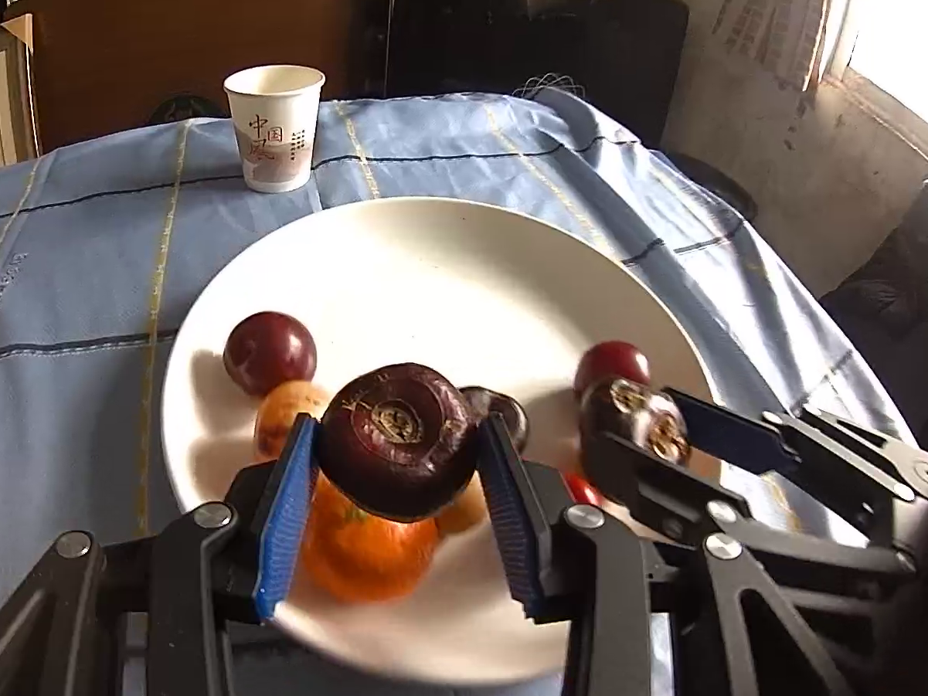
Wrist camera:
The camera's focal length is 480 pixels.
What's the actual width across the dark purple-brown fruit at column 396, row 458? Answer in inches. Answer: 1.6 in
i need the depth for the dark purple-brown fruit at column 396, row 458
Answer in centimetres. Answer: 11.2 cm
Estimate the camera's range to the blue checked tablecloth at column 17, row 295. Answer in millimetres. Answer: 242 mm
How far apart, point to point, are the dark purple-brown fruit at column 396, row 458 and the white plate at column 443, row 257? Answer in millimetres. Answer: 188 mm
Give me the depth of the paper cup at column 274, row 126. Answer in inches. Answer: 11.9 in
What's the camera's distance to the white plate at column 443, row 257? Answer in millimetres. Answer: 285 mm
